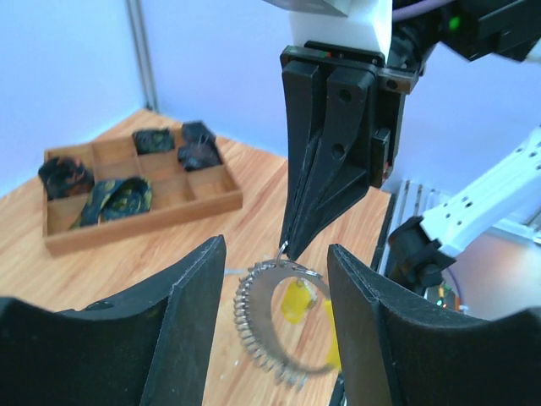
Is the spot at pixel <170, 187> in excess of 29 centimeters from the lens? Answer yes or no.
Yes.
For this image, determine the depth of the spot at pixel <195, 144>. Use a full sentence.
In camera coordinates, the spot at pixel <195, 144> has a depth of 68.1 centimeters.
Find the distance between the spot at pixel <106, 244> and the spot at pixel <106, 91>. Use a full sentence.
The 3D distance between the spot at pixel <106, 244> and the spot at pixel <106, 91> comes to 43.3 centimeters.
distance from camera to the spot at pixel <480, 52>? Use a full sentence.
The spot at pixel <480, 52> sits 23.1 centimeters from the camera.
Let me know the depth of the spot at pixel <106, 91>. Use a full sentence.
Along the camera's viewing axis, the spot at pixel <106, 91> is 81.1 centimeters out.
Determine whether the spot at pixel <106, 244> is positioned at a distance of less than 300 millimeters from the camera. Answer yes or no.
No.
